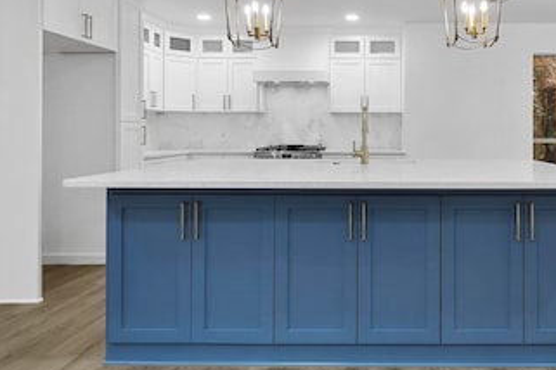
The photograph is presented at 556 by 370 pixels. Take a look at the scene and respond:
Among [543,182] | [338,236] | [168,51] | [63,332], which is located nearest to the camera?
[543,182]

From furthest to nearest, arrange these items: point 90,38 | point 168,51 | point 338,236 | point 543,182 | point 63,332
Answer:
point 168,51
point 90,38
point 63,332
point 338,236
point 543,182

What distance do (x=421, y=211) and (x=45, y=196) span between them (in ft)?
12.6

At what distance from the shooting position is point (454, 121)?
6.25 meters

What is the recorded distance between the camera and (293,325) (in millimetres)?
2950

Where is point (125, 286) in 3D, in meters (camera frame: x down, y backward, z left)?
(0.49, -3.10, 0.73)

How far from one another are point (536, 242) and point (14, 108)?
3427 millimetres

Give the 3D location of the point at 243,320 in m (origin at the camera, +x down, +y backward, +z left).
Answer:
(0.67, -3.00, 0.15)

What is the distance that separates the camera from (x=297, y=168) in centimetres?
329

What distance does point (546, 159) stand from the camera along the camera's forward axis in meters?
6.27

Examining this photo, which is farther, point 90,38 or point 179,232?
point 90,38

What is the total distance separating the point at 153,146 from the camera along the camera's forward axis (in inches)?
281

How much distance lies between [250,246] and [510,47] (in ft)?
15.1

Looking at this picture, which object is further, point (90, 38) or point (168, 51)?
point (168, 51)

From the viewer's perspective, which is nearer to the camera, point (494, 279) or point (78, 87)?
point (494, 279)

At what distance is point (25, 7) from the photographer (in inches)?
160

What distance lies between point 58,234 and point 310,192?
11.1 feet

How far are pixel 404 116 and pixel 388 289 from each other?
3.83 meters

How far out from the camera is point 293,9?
229 inches

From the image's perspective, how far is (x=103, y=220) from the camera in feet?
17.8

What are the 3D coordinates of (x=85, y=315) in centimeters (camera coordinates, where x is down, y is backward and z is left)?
(80, -397, 117)

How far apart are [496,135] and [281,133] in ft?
8.50

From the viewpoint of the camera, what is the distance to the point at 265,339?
9.74 ft
